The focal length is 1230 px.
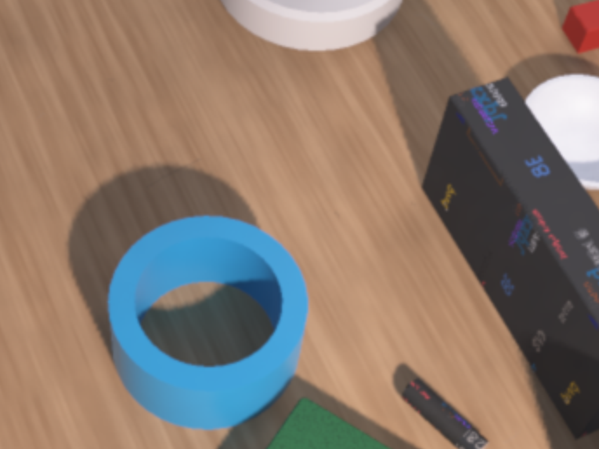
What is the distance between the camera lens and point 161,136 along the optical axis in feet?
2.429

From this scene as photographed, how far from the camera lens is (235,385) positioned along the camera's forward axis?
605mm

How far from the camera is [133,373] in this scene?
0.620 m

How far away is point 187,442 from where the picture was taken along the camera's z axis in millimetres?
637
